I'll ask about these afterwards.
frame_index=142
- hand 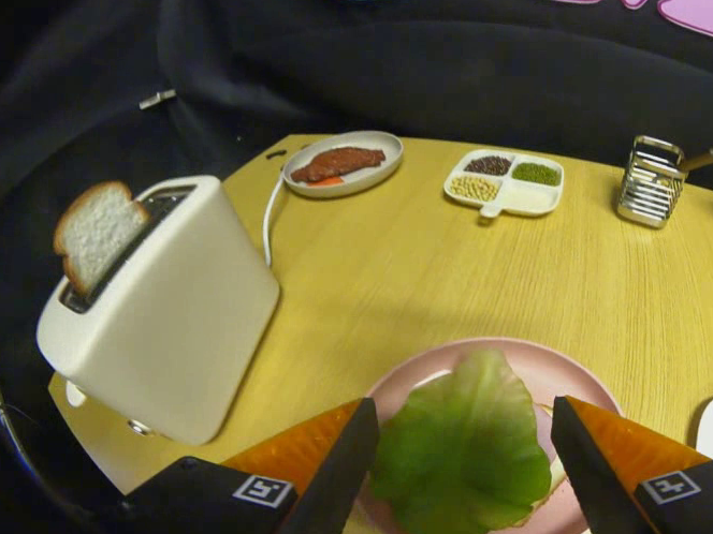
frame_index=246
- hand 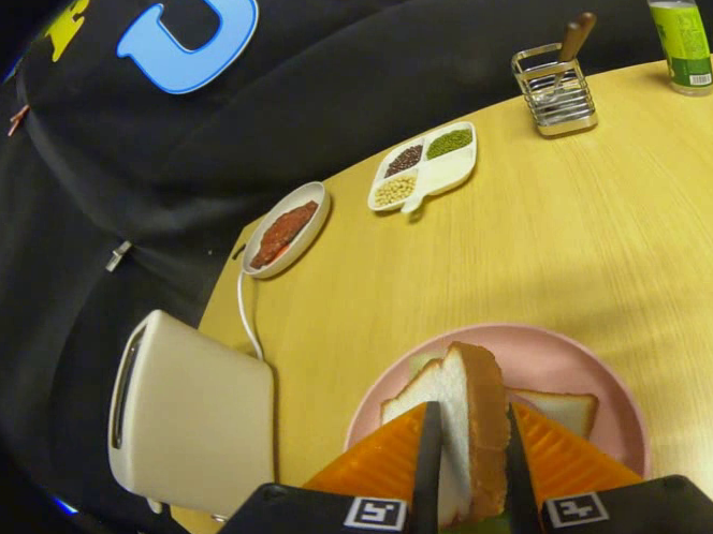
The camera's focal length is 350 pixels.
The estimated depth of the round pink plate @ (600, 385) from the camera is 14.6 centimeters.
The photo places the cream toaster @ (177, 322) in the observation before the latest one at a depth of 22.8 centimeters.
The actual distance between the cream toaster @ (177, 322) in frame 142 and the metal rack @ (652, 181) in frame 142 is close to 51.4 centimeters.
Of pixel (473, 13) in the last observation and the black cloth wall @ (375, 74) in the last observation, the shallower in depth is pixel (473, 13) in the last observation.
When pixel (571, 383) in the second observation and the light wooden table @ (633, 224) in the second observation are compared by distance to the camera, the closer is pixel (571, 383) in the second observation.
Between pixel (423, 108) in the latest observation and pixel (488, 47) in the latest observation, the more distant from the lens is pixel (423, 108) in the latest observation.
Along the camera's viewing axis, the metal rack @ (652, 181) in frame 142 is 30.3 centimeters out.
